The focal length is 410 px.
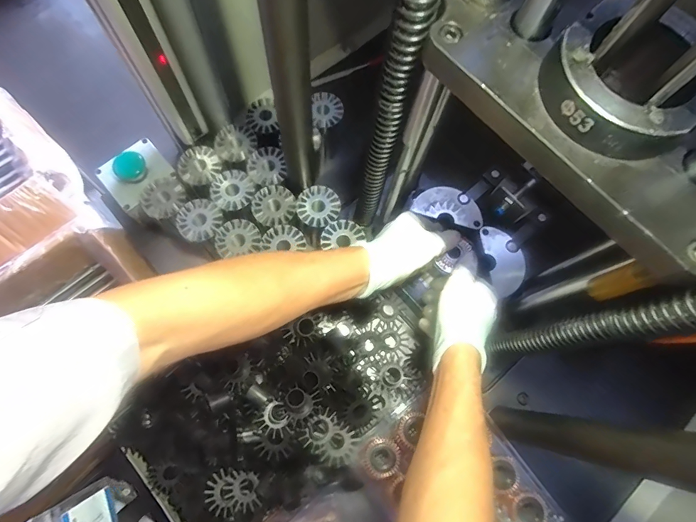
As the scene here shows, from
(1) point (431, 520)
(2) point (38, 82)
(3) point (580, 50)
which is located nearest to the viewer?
(3) point (580, 50)

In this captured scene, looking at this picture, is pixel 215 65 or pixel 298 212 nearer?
pixel 298 212

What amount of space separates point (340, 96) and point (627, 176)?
1.686ft

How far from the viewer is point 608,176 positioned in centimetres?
21.0

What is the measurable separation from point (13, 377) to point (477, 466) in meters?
0.311

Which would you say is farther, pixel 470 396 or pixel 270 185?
pixel 270 185

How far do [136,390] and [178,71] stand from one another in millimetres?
378

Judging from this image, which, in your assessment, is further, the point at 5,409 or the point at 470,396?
the point at 470,396

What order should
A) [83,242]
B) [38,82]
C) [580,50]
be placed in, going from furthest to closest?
[38,82], [83,242], [580,50]

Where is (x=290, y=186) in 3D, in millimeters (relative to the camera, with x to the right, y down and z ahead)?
(-71, -91, 494)

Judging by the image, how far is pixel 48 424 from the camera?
0.703 ft

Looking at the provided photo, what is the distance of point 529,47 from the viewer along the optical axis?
0.233 metres

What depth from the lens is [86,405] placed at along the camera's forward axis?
0.231 meters

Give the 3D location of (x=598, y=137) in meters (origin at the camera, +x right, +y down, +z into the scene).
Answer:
(0.123, -0.060, 0.203)

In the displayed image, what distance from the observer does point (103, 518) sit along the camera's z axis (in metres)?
0.269

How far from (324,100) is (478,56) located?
33.7 cm

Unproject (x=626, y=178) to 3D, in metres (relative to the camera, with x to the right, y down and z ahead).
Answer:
(0.141, -0.042, 0.210)

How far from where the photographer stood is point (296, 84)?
0.338 meters

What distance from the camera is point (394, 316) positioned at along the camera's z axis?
1.741 ft

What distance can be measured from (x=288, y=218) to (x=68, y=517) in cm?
32.9

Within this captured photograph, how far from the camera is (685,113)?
193 mm

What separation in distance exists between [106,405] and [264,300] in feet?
0.415

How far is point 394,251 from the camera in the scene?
424 mm
